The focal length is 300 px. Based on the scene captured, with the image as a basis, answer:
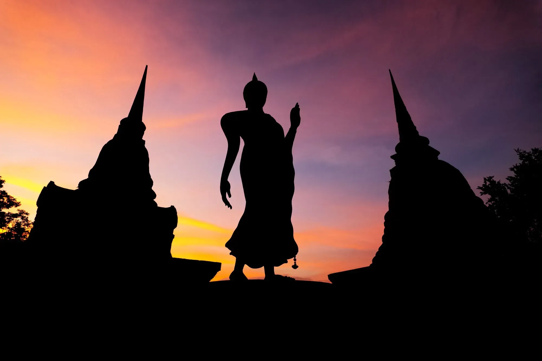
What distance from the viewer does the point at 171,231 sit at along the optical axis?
17.1 ft

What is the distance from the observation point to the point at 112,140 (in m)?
5.39

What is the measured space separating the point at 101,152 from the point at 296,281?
157 inches

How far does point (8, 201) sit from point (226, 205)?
65.5 ft

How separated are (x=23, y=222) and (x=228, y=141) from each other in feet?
64.5

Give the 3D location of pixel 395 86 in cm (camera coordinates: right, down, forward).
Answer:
(239, -181, 576)

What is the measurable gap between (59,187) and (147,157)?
1.46 m

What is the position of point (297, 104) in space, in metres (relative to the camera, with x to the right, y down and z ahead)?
(0.42, -1.21, 4.78)

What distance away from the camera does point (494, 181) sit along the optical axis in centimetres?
1864

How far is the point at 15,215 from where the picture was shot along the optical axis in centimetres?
1798

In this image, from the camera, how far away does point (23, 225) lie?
58.8 feet

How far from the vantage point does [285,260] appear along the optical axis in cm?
443

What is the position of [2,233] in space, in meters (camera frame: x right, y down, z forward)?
(-15.04, 2.99, 16.81)

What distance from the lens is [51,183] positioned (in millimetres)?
4688

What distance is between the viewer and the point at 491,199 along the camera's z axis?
18.4 metres

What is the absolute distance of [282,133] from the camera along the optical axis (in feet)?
15.9
